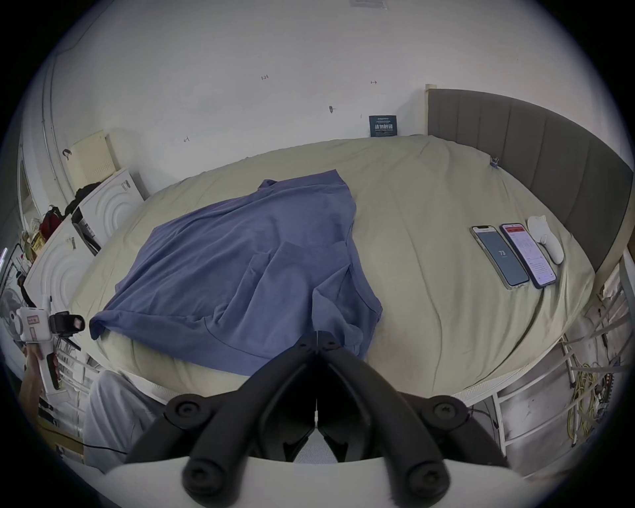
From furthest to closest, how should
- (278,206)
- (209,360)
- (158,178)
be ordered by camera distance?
(158,178) → (278,206) → (209,360)

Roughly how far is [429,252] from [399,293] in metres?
0.094

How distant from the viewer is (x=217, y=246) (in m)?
0.346

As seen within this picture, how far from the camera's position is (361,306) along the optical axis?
0.211m

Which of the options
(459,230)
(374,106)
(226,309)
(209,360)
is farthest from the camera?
(374,106)

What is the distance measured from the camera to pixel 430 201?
0.351 metres

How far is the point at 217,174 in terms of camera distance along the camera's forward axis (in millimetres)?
826

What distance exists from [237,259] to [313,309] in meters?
0.181

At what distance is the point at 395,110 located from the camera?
0.859 meters

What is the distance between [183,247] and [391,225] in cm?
44.9

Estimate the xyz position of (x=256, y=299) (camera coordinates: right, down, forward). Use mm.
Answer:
(-80, 59, 234)

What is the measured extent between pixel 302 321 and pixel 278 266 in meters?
0.093

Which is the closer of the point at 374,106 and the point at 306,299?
the point at 306,299

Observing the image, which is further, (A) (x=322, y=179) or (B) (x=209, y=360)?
(A) (x=322, y=179)

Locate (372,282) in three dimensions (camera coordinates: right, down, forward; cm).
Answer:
(7.4, 3.8, 24.5)

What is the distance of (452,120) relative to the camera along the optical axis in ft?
1.908

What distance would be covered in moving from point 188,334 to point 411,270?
331mm

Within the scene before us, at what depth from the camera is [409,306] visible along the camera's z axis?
0.209 metres

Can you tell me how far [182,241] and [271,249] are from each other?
27.6 cm

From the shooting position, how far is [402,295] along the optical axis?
0.729ft

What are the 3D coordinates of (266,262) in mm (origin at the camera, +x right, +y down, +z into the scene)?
(-82, 12, 290)

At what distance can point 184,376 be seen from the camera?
0.180 meters

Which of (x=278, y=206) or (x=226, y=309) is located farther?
(x=278, y=206)
